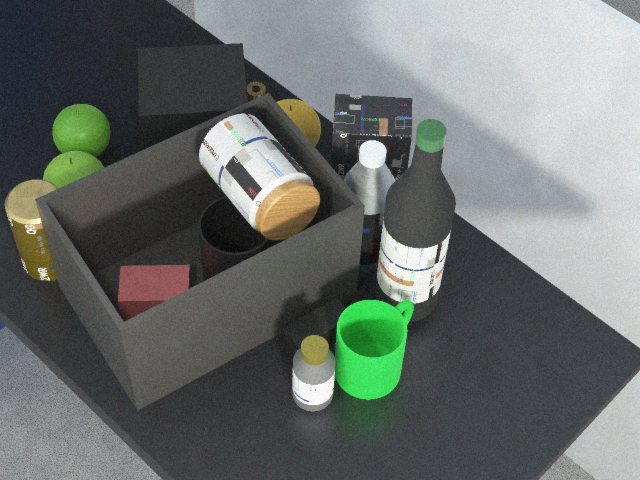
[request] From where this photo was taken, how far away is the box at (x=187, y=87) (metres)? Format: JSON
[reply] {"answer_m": 1.48}
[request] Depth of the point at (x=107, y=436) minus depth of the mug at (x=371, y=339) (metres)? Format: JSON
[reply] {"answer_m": 0.94}
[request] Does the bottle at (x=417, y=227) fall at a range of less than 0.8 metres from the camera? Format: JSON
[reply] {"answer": false}
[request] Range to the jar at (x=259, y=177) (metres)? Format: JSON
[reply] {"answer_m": 1.26}
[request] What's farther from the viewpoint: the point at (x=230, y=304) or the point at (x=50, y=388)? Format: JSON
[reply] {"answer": "point at (x=50, y=388)"}
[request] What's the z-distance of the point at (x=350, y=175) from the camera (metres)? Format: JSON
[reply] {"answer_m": 1.33}
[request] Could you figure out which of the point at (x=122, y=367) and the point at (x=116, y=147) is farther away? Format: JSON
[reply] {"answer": "point at (x=116, y=147)"}
